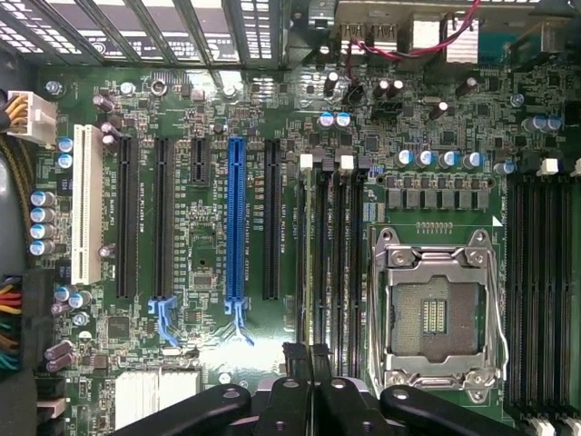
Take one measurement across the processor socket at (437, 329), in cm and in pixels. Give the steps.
Real span ≈ 8.4 cm
Edge pixels: (436, 388), (440, 245)
Span in pixels = √((440 - 436)² + (388 - 245)²) = 143 px
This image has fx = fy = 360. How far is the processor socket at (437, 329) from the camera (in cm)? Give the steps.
Distance from the camera = focal length · real span / span in pixels = 360 · 8.4 / 143 = 21.1 cm
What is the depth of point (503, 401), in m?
0.215
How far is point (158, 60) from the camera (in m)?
0.202
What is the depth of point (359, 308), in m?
0.210
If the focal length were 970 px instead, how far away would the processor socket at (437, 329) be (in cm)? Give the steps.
Distance from the camera = focal length · real span / span in pixels = 970 · 8.4 / 143 = 57.0 cm
